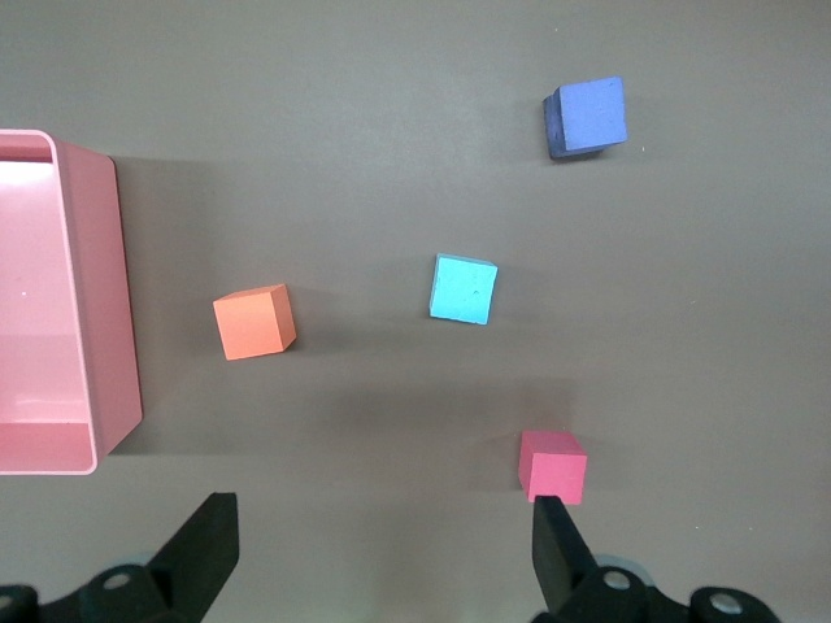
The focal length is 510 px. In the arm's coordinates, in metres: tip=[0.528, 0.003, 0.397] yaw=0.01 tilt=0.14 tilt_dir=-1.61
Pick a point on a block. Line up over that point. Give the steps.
Block: at (255, 318)
Going straight down, the gripper lands at: (412, 291)
Gap right in the image ≈ -0.156 m
Gap up in the image ≈ -0.012 m
Image right, in the arm's axes = (cos(yaw), sin(yaw)) = (cos(0.01), sin(0.01)) = (1.000, 0.010)
Image up, in the arm's axes = (-sin(yaw), cos(yaw)) = (-0.010, 1.000)
Move = gap right * image right + gap up * image up = -0.156 * (1.000, 0.010) + (-0.012) * (-0.010, 1.000) = (-0.156, -0.014) m
New position = tip + move = (0.528, 0.003) + (-0.156, -0.014) = (0.372, -0.011) m
Distance to move = sqrt((-0.156)^2 + (-0.014)^2) = 0.157 m
Lined up before the move (within 0.02 m)? 0.157 >= 0.02, so no
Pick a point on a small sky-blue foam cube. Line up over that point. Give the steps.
Small sky-blue foam cube: at (462, 279)
Going straight down, the gripper lands at: (412, 291)
Gap right in the image ≈ 0.051 m
Gap up in the image ≈ 0.020 m
Image right, in the arm's axes = (cos(yaw), sin(yaw)) = (cos(0.01), sin(0.01)) = (1.000, 0.010)
Image up, in the arm's axes = (-sin(yaw), cos(yaw)) = (-0.010, 1.000)
Move = gap right * image right + gap up * image up = 0.051 * (1.000, 0.010) + 0.020 * (-0.010, 1.000) = (0.051, 0.021) m
New position = tip + move = (0.528, 0.003) + (0.051, 0.021) = (0.579, 0.024) m
Distance to move = sqrt(0.051^2 + 0.021^2) = 0.055 m
Lined up before the move (within 0.02 m)? 0.055 >= 0.02, so no
